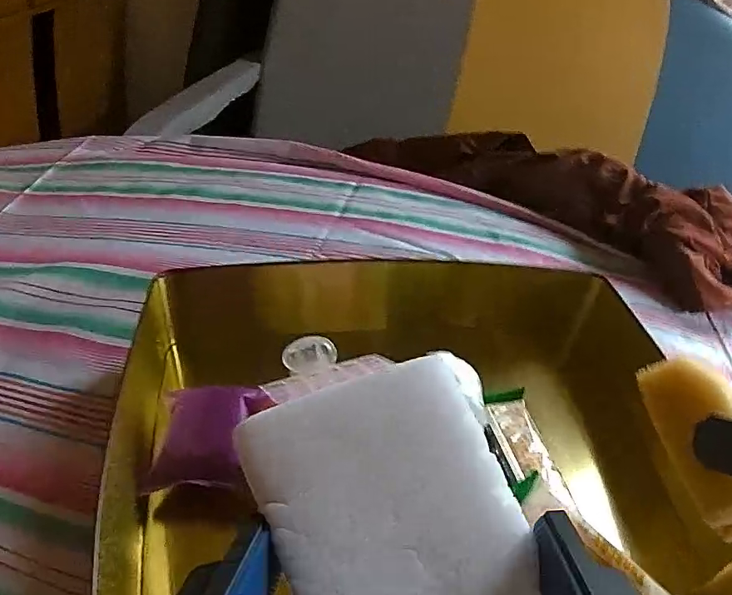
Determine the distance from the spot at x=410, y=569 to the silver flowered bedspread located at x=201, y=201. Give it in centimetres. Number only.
no silver flowered bedspread in view
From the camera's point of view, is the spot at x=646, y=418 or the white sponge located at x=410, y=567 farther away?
spot at x=646, y=418
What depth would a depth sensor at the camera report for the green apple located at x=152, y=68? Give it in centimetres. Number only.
not found
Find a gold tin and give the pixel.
x=377, y=301
